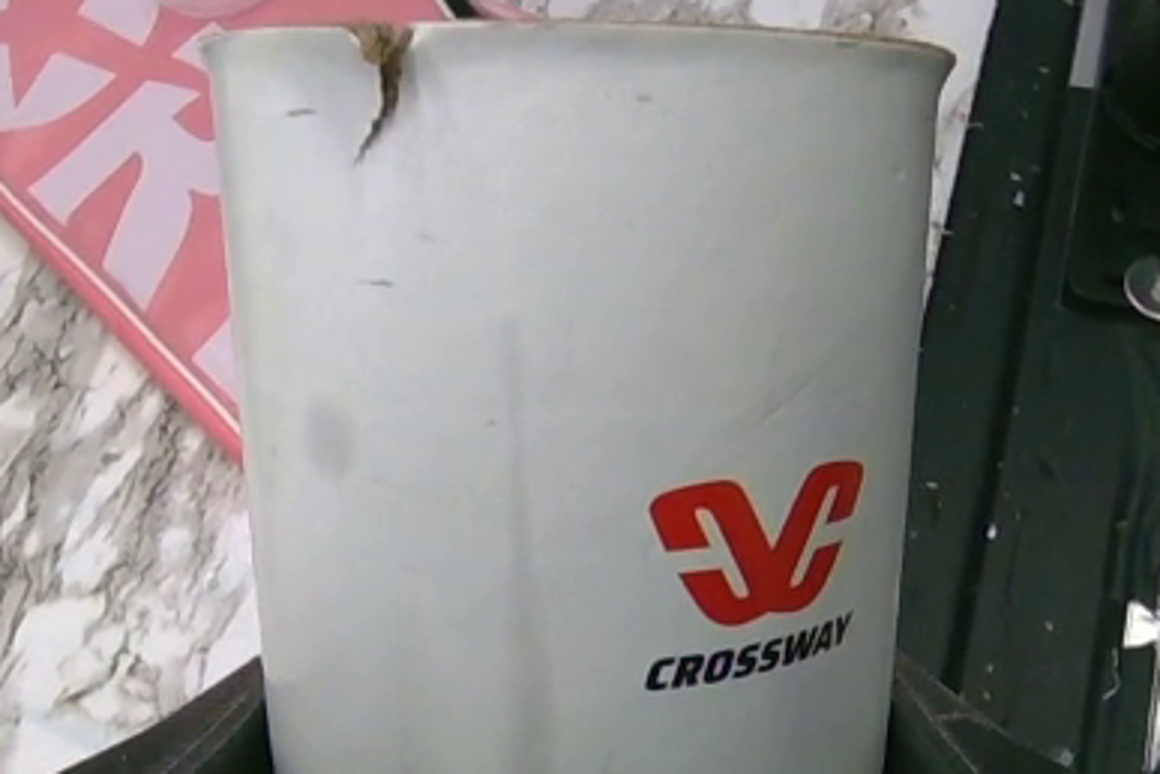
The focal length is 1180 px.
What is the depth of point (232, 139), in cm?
9.0
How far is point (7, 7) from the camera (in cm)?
48.7
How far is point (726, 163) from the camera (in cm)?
8.0
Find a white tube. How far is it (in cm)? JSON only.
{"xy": [580, 283], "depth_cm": 8.1}
